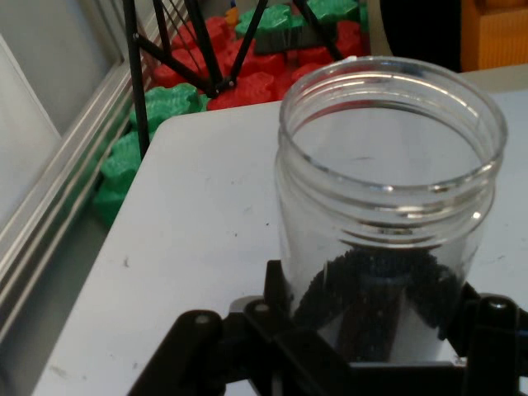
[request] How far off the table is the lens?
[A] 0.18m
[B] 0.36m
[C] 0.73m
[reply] [B] 0.36m
